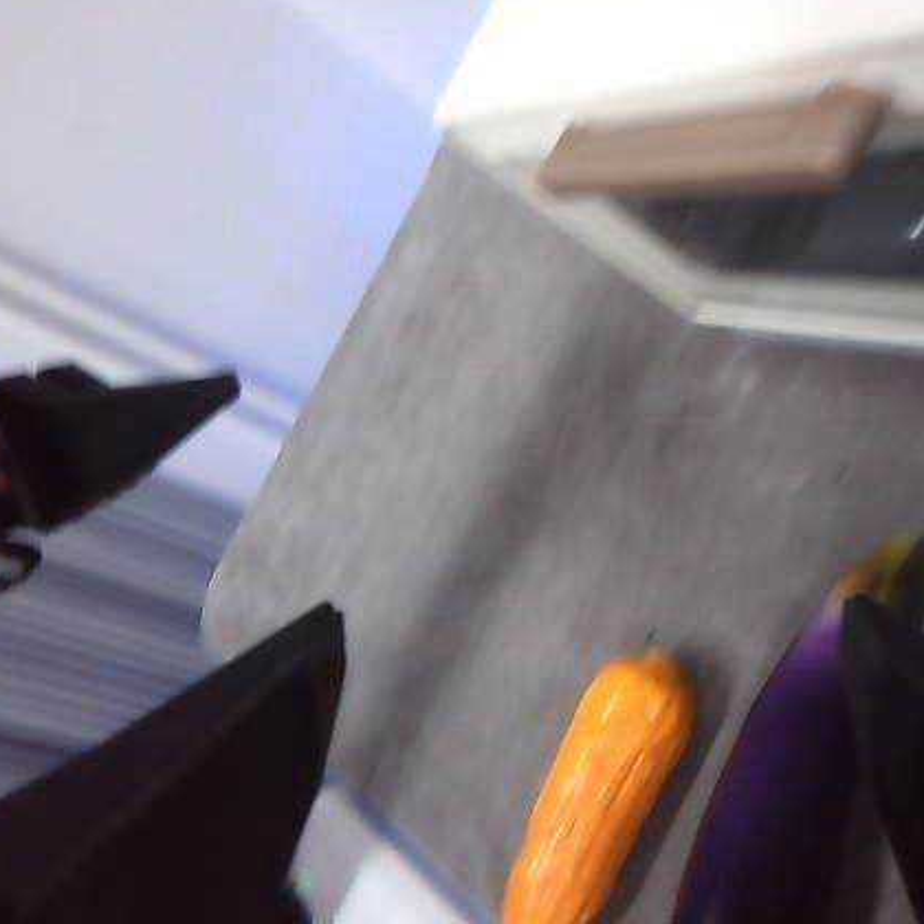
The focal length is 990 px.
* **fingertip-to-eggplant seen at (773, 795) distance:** 26.1 cm.
